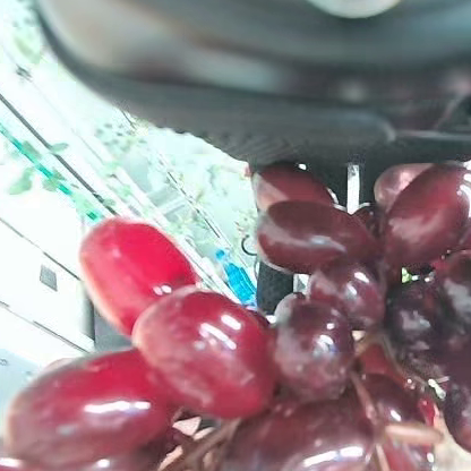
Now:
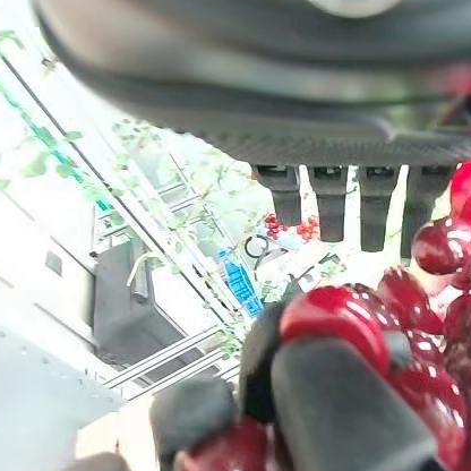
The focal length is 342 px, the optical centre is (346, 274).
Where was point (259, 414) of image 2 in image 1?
moved
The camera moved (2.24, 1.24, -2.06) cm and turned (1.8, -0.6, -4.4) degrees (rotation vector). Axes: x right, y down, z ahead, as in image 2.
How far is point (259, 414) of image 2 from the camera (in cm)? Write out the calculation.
Match in image 1: it moved, so can't triangulate
Depth ≈ 8.6 cm
